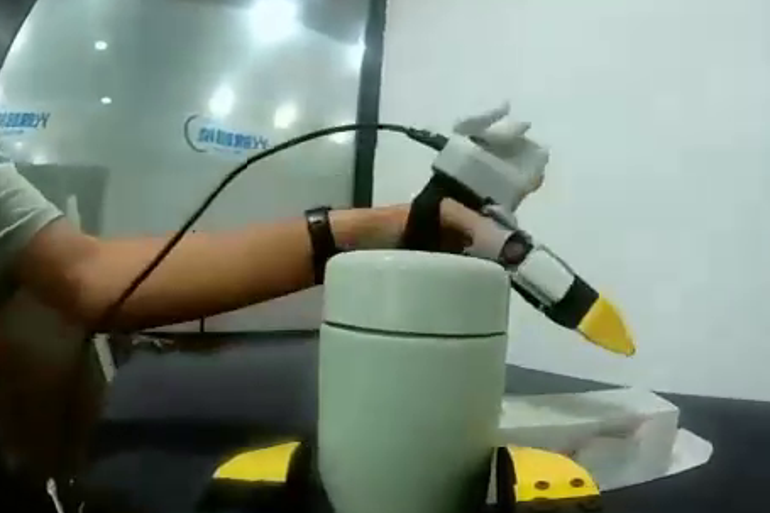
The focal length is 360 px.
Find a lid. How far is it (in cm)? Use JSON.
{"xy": [388, 292], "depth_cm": 8.7}
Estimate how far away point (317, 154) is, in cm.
97.1
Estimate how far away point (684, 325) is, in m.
0.440
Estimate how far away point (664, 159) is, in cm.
46.0
